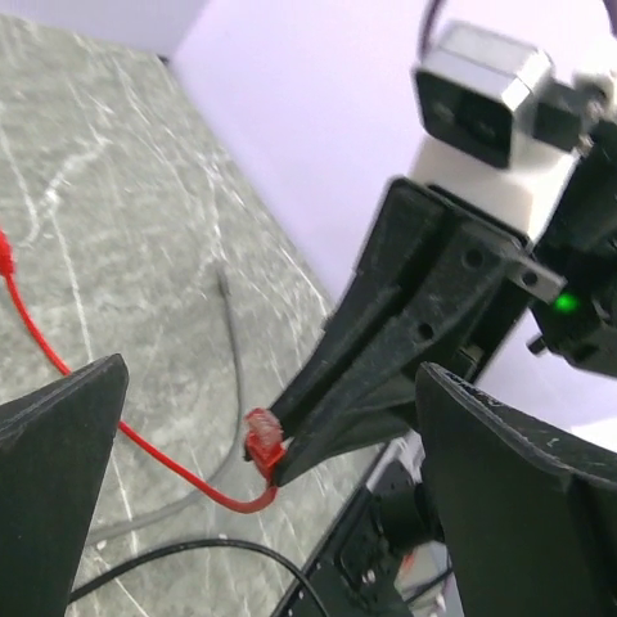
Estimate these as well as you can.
1. my fingertips and the red plug at pixel column 0, row 251, less than 20 cm apart?
(a) No
(b) Yes
(a) No
